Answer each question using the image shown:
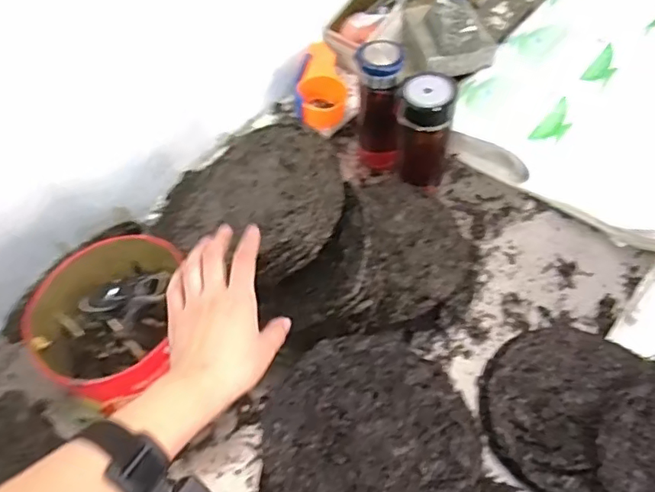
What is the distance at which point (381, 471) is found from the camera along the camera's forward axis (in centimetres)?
50.7

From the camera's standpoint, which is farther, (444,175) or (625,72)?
(625,72)

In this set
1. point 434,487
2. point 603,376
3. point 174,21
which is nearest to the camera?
point 434,487

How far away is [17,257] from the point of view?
29.87 inches

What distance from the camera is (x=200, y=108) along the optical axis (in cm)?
86.0

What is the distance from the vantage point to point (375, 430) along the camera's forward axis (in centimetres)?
52.8

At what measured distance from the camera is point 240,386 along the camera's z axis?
0.420 metres

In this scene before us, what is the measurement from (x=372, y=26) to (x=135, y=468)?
2.590 feet

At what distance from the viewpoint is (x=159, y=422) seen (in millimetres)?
362

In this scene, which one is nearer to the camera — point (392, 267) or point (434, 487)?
point (434, 487)

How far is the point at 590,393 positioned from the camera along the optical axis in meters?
0.643

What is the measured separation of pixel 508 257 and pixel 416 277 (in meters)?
0.167

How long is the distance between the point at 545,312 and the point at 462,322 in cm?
11.2

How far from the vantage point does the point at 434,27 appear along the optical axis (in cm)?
94.3

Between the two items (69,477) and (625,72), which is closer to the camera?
(69,477)

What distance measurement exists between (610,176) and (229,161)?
2.691 ft

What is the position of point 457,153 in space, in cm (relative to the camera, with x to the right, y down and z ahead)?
(20.6, -14.5, 88.9)

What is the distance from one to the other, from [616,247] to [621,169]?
388 millimetres

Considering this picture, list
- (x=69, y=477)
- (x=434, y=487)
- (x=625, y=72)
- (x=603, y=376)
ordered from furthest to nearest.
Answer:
(x=625, y=72) → (x=603, y=376) → (x=434, y=487) → (x=69, y=477)

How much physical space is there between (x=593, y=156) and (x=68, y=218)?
97.1 centimetres

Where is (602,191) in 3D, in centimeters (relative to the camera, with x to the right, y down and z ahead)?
(56.3, -11.1, 114.7)

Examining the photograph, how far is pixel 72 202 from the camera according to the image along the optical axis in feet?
2.588

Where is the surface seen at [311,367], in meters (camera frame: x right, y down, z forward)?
(-0.016, 0.121, 0.561)
